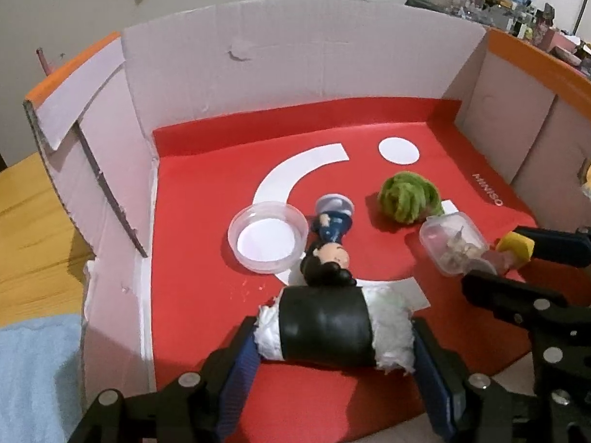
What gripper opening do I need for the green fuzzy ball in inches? 1.4
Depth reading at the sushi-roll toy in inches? 4.1
